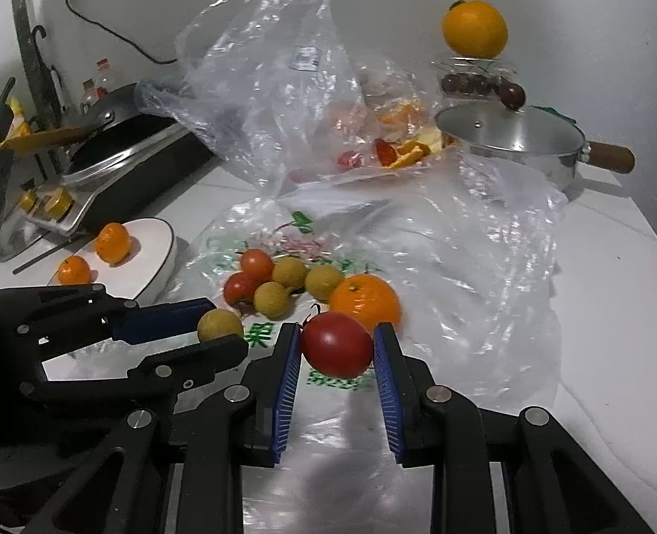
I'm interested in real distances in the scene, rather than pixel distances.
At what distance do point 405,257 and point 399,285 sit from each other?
0.069ft

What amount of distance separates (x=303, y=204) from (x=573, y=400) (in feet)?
0.776

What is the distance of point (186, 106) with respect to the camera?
0.416 metres

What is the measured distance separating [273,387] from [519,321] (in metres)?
0.117

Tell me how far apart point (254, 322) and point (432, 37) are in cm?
53.8

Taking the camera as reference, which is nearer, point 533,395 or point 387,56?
point 533,395

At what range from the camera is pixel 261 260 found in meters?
0.252

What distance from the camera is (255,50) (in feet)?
0.961

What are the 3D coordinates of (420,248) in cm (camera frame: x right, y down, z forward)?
(6.3, -1.2, 22.0)

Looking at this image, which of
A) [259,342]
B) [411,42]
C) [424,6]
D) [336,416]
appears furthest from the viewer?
[411,42]

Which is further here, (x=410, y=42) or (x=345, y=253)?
(x=410, y=42)

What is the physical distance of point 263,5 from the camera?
26.8 cm

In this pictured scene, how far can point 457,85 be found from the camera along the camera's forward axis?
1.310ft

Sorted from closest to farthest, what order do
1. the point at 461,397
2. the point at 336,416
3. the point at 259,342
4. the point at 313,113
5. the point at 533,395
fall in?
the point at 461,397, the point at 533,395, the point at 336,416, the point at 259,342, the point at 313,113

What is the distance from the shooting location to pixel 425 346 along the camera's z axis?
7.38 inches

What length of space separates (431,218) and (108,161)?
0.426 meters

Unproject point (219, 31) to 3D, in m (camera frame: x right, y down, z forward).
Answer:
(-0.119, -0.249, 0.270)

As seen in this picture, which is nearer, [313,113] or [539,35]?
[313,113]

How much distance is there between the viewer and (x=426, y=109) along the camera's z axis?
387 mm

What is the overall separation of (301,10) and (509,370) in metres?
0.377

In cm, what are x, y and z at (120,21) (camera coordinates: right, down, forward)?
(-56.2, -63.5, 54.7)

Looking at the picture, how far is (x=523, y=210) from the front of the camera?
15.3cm

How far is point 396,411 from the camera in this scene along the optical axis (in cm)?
7.6
